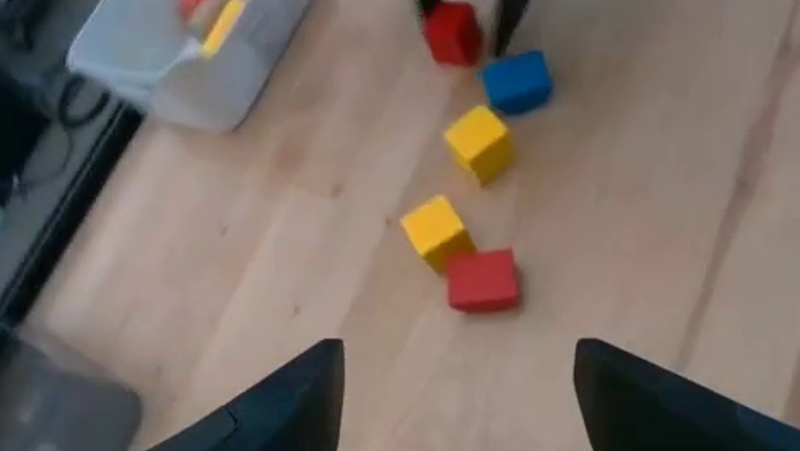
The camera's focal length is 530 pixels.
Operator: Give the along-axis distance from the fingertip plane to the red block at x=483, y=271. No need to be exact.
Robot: About 18 cm.
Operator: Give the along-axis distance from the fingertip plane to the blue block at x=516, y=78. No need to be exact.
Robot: About 26 cm.
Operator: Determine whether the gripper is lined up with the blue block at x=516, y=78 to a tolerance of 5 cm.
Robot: No.
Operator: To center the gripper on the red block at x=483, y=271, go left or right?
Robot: Right.
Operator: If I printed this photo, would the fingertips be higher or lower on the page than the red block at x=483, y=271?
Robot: Lower.
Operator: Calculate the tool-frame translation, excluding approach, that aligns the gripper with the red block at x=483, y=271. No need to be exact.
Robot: 3 cm to the right, 4 cm down.
